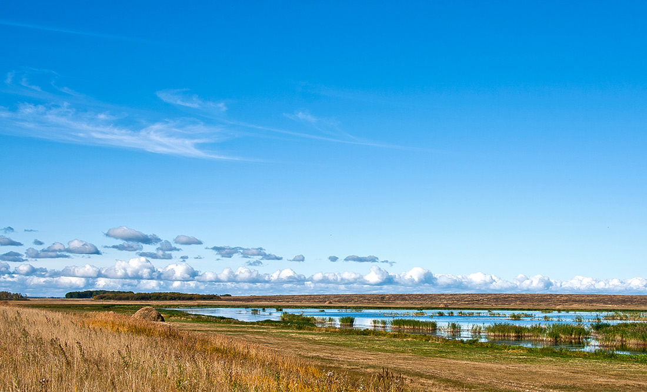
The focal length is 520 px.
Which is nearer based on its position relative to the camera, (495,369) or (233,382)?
(233,382)

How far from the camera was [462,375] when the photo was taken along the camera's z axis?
66.9 ft

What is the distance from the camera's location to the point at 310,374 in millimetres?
13953

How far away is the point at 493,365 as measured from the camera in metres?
24.0

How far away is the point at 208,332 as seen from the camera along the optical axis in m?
37.6

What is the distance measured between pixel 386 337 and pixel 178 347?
81.3 feet

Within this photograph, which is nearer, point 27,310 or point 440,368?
point 440,368

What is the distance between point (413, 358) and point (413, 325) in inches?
1091

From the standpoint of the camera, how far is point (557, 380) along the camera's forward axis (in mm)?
20172

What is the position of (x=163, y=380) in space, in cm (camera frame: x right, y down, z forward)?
(-328, 380, 1069)

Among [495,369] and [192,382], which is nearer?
[192,382]

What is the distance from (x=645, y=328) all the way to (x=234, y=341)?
34571 mm

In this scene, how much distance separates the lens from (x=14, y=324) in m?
23.2

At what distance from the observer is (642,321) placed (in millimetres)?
68062

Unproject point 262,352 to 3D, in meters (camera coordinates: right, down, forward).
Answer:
(-2.29, 5.88, 19.55)

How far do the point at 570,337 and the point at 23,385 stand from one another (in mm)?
43032

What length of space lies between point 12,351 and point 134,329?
12.9m

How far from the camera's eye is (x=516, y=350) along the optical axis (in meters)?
31.0

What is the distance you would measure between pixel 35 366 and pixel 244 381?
14.9 feet

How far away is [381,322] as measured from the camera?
60.3 metres

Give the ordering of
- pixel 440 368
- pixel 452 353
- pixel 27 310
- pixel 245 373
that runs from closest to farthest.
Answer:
pixel 245 373
pixel 440 368
pixel 452 353
pixel 27 310

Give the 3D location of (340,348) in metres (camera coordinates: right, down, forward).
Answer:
(1.00, 8.85, 30.08)

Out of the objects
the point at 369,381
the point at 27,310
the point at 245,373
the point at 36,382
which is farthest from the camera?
the point at 27,310
